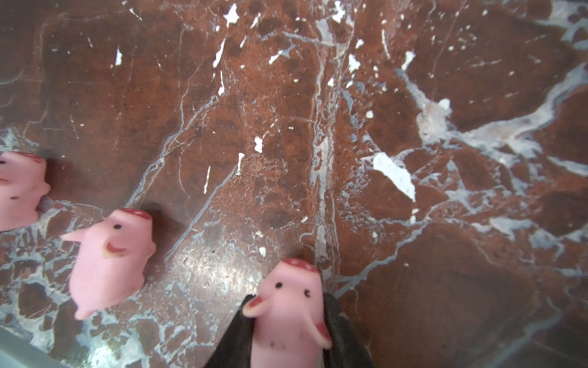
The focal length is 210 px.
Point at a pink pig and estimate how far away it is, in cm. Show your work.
Pixel: (117, 247)
Opposite edges: (93, 224), (127, 298)
Size in pixels = sqrt((127 - 93)**2 + (298 - 224)**2) = 81 px
Real size ~ 3.9 cm
Depth = focal length * real size / size in pixels = 210 * 3.9 / 81 = 10.1 cm
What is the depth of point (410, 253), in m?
0.101
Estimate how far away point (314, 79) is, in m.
0.118
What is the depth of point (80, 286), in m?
0.100
